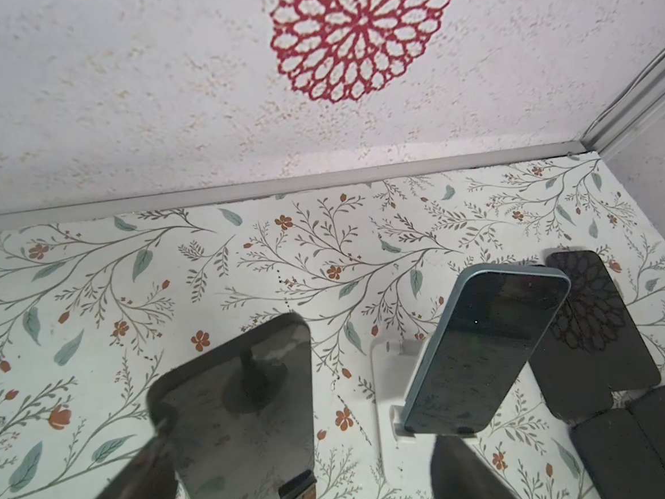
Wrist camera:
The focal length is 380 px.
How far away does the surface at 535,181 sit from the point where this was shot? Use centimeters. ~54.0 cm
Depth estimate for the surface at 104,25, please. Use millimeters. ~271 mm
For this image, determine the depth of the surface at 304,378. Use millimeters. ~184 mm
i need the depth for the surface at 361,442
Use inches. ~13.1 in
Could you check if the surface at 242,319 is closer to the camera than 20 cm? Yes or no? no
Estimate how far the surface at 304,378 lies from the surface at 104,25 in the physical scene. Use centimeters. ~28.0 cm
